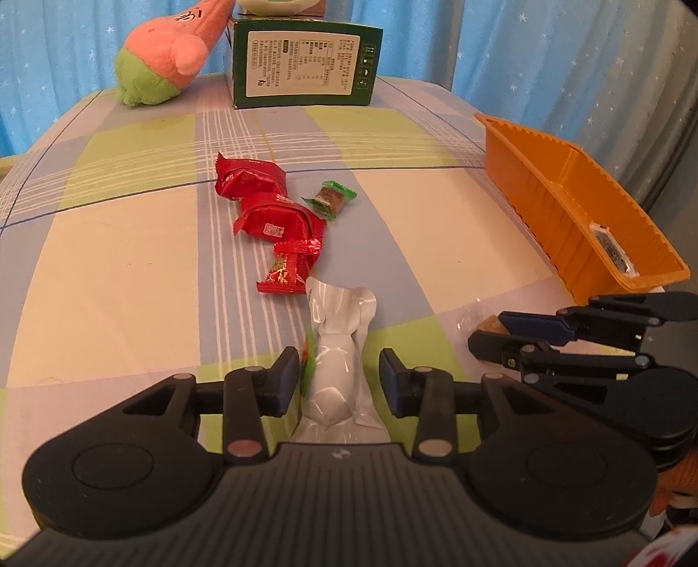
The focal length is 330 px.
How much distance separates the camera from the orange tray at pixel [545, 182]? No need to be exact.
=> I'd estimate 236 mm.
What distance separates the green-wrapped brown candy at pixel [329, 198] from the camera? No need to be exact.
=> 251 mm.
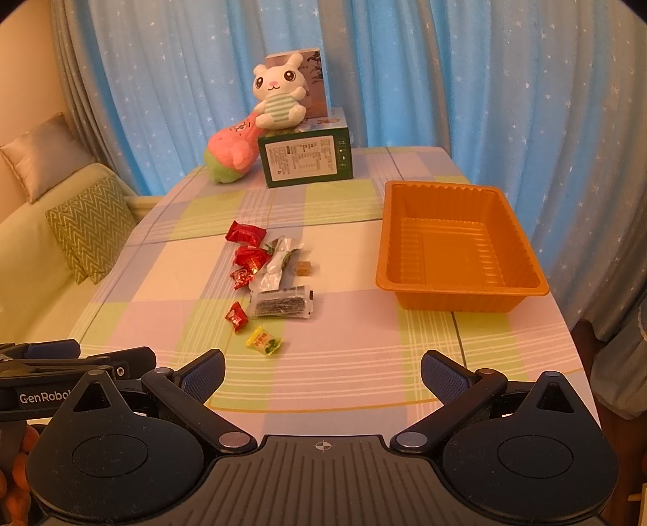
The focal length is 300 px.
How much distance separates the camera from the empty orange tray at pixel [526, 289]? No need to be exact.
=> I'd estimate 289 mm.
What distance separates the yellow candy at pixel [264, 342] from the camera? No need to be exact.
=> 356 mm.
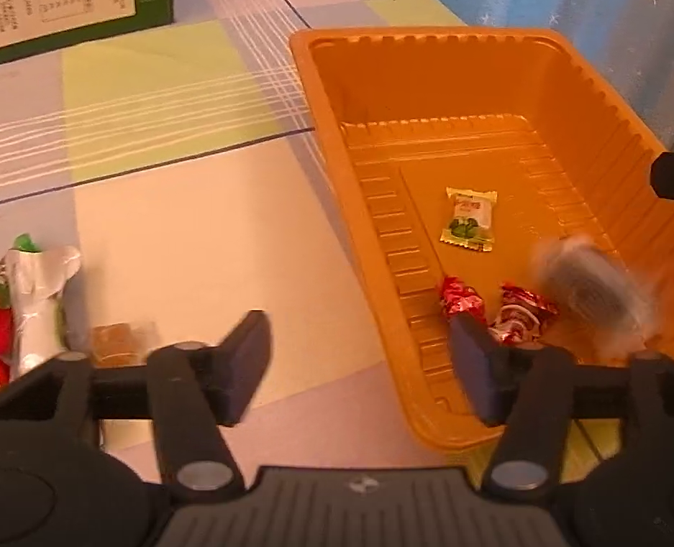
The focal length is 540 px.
How much distance separates the camera from the tablecloth at pixel [103, 139]? No need to be exact.
=> I'd estimate 336 mm.
What distance separates the yellow-green candy at pixel [470, 222] from the camera? No need to be exact.
=> 306 mm.
